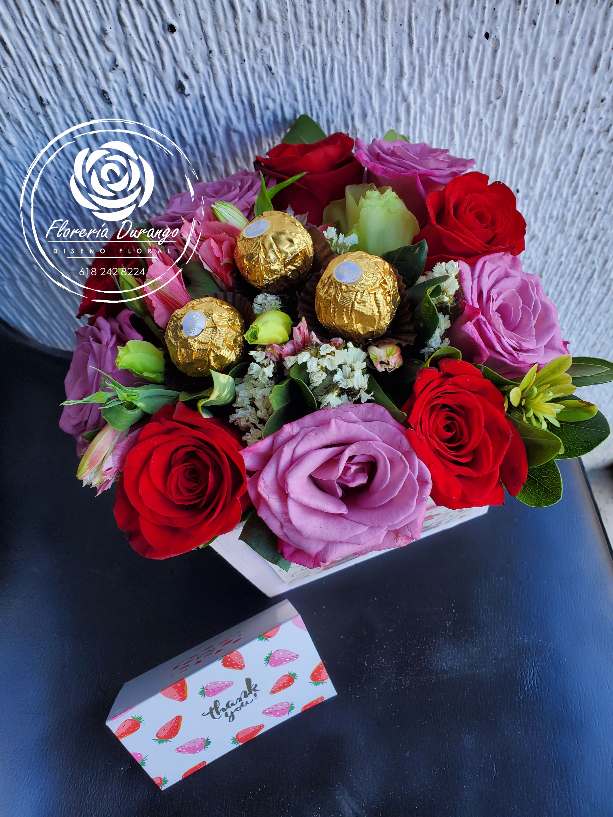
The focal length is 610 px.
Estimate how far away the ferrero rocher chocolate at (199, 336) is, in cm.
24.9
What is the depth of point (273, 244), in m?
0.23
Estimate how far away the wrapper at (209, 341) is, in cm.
24.9
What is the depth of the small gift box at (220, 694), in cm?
28.8
